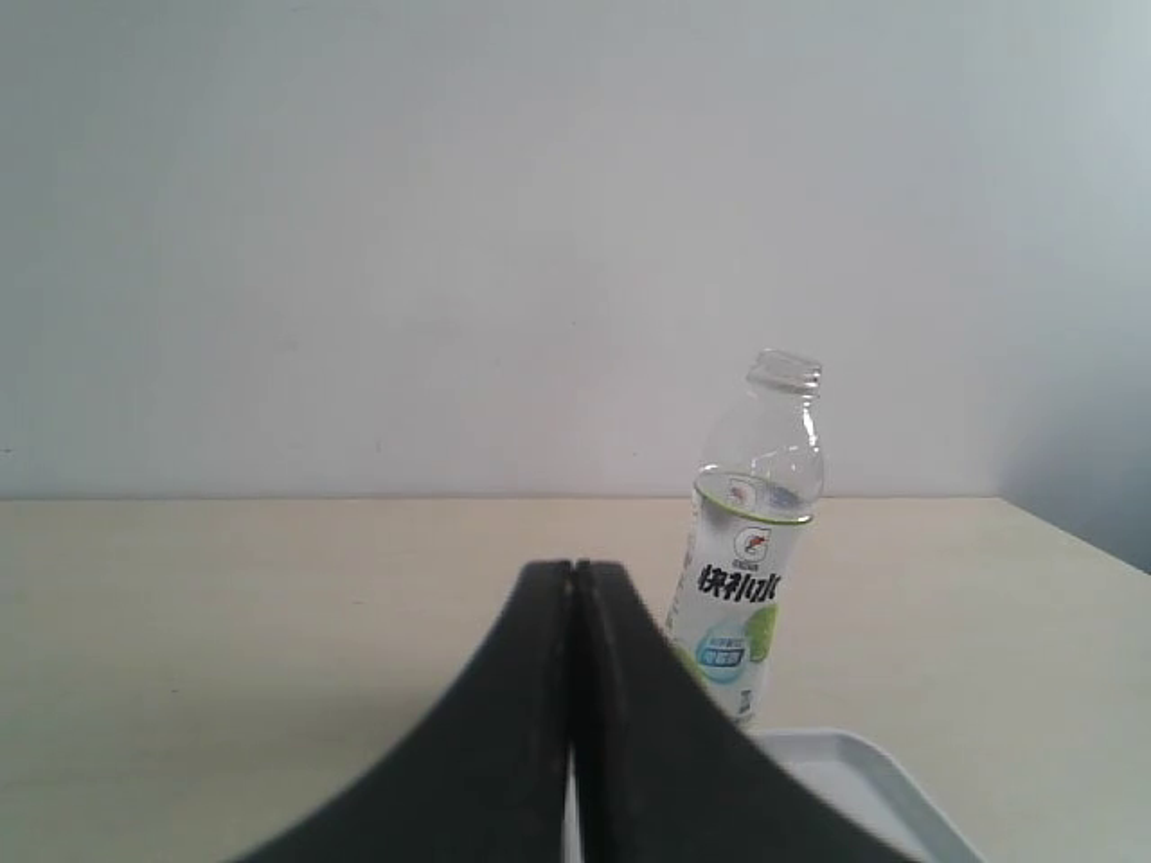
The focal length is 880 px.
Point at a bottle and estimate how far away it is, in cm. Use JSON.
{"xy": [758, 489], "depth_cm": 47.6}
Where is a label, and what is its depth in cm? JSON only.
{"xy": [725, 606], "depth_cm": 49.3}
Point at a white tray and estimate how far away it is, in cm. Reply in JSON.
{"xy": [846, 768], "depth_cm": 51.9}
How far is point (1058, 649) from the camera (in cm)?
72.4
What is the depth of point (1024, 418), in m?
0.983
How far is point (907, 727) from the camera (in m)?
0.572
